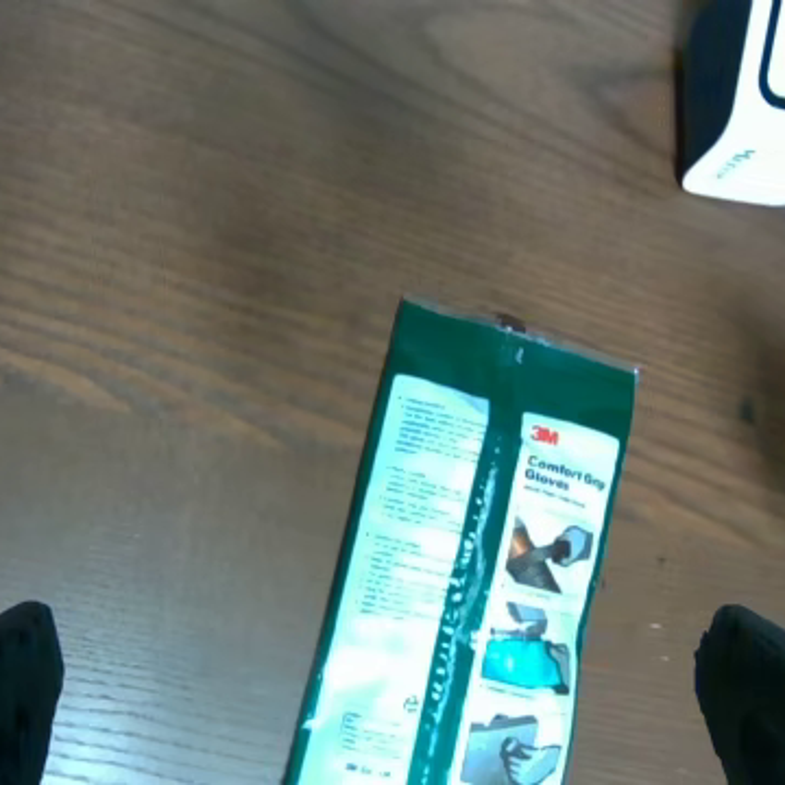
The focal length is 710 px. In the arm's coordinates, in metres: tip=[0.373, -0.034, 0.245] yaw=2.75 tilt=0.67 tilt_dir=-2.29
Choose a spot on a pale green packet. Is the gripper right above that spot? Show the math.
Pale green packet: pixel (439, 705)
Spot straight below the gripper: (238, 549)
Offset right in the picture ≈ 0.097 m
Offset up in the picture ≈ -0.072 m
Picture right, in the arm's axes = (cos(yaw), sin(yaw)) = (cos(2.75), sin(2.75)) = (-0.924, 0.382)
Picture up, in the arm's axes = (-sin(yaw), cos(yaw)) = (-0.382, -0.924)
Move = offset right × picture right + offset up × picture up = 0.097 × (-0.924, 0.382) + (-0.072) × (-0.382, -0.924) = (-0.062, 0.104) m
New position = tip + move = (0.373, -0.034) + (-0.062, 0.104) = (0.311, 0.070) m
Distance to move = √((-0.062)² + 0.104²) = 0.121 m
Lined up (within 0.02 m)? 0.121 ≥ 0.02, so no
